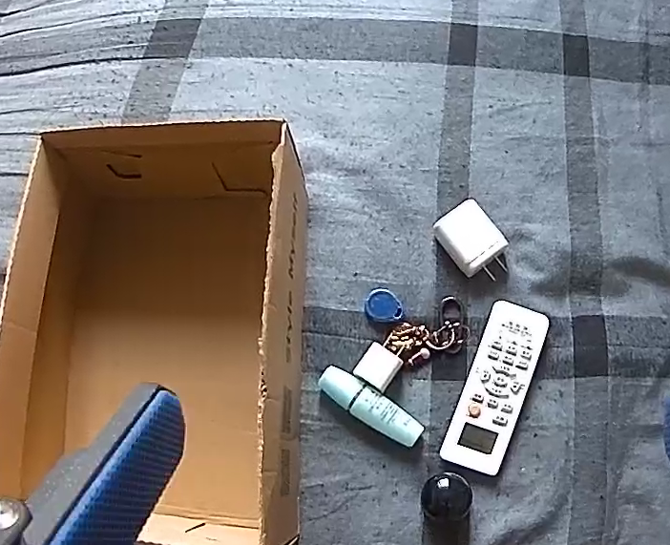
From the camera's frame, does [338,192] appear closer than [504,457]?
No

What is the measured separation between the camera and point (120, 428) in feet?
0.36

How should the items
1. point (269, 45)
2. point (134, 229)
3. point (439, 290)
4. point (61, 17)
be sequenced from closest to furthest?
point (439, 290) < point (134, 229) < point (269, 45) < point (61, 17)

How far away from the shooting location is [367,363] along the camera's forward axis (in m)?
0.45

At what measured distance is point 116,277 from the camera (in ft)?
1.67

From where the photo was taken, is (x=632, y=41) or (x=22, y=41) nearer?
(x=632, y=41)

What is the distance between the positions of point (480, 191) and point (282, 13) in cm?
28.5

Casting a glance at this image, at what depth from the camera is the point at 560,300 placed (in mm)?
455

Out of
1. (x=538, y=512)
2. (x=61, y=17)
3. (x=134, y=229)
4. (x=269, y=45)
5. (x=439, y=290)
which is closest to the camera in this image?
(x=538, y=512)

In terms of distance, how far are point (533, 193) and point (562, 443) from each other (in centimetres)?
21.5

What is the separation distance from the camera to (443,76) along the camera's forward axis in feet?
1.74

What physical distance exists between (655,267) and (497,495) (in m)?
0.23

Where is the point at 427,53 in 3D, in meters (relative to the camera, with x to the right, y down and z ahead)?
(0.086, -0.213, 0.541)

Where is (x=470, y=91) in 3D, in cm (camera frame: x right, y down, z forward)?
(12.5, -17.0, 52.4)

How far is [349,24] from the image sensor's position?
562mm

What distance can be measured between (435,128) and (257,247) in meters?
0.19

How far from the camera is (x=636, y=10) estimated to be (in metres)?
0.53

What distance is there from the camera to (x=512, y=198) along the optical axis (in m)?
0.49

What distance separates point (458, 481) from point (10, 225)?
1.600ft

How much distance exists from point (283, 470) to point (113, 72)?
446 millimetres

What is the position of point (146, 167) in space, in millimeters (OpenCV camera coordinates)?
(-161, -85, 475)

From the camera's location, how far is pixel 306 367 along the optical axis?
47.1 cm

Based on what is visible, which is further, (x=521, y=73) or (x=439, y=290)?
(x=521, y=73)
